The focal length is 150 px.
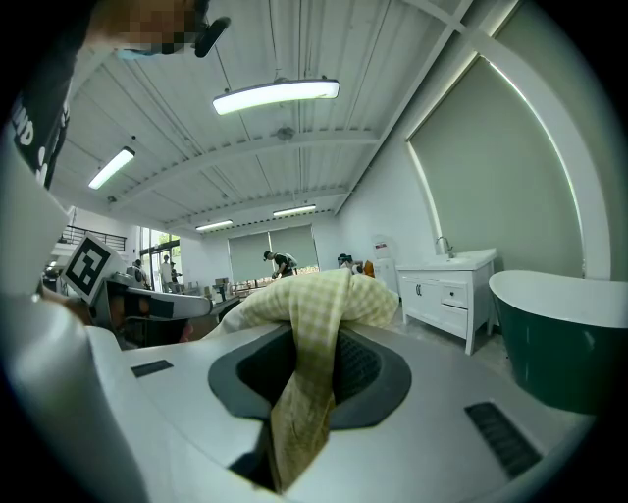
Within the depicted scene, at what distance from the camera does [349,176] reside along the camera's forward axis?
326.5 cm

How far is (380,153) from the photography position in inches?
90.44

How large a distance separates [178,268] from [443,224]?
24.849ft

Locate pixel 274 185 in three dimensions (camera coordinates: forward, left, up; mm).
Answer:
(3111, 909, 1445)

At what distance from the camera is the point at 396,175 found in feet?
6.686

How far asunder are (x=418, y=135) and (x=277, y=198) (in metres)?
3.208

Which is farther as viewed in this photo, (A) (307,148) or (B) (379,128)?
(A) (307,148)

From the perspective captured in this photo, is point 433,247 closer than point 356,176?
Yes

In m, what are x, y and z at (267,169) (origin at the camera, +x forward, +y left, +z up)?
(2.525, 0.892, 1.509)

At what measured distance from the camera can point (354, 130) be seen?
1.875 meters

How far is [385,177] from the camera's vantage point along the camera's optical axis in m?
2.341

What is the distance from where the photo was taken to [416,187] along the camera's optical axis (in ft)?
5.638

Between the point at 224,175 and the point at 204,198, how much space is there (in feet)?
3.430

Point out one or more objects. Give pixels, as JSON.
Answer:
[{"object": "clothing", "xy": [319, 301]}]

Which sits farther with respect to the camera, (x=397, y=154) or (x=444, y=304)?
(x=397, y=154)

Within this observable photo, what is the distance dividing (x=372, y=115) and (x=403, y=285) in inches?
92.74

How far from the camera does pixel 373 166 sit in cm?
260.9

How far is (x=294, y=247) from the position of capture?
4843mm
